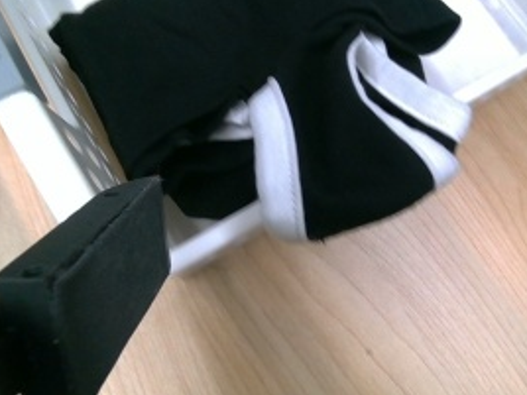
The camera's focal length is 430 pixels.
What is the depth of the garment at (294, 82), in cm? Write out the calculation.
Real span ≈ 15.2 cm
Endpoints: (122, 165), (448, 9)
Span in pixels = √((448 − 122)² + (165 − 9)²) = 361 px
Distance = focal length × real span ÷ span in pixels = 430 × 15.2 ÷ 361 = 18.1 cm
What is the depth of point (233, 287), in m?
0.189
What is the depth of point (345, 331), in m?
0.192
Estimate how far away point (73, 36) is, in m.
0.179
